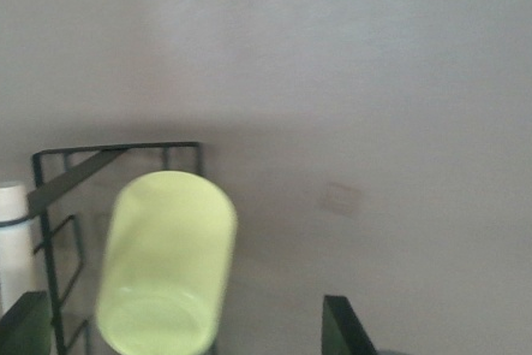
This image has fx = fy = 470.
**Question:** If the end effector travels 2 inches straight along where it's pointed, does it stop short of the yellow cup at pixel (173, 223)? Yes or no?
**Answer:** Yes

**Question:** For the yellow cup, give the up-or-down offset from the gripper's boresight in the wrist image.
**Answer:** Just 0.1 inches up.

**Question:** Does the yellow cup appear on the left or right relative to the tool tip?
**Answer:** It's left for the yellow cup.

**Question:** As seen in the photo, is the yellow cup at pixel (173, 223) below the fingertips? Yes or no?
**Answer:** No.

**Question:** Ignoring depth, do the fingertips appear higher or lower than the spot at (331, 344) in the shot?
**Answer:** In the shot, the fingertips appear higher than the spot at (331, 344).

